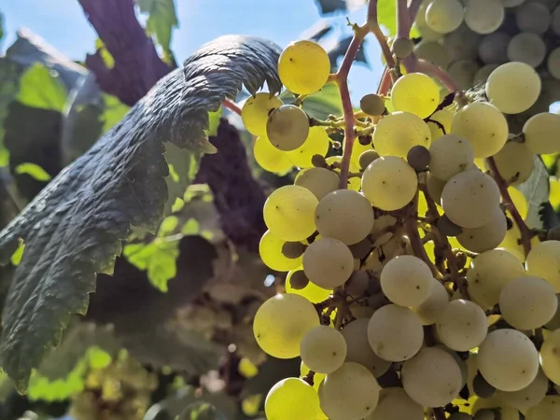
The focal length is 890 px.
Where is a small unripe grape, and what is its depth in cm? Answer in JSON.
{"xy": [287, 127], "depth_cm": 23.4}
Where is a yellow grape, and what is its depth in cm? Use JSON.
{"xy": [284, 324], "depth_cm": 22.3}
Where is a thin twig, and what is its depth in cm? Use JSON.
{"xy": [511, 206], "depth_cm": 24.8}
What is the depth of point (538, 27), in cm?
32.3
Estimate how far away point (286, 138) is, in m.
0.235
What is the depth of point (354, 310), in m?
0.227
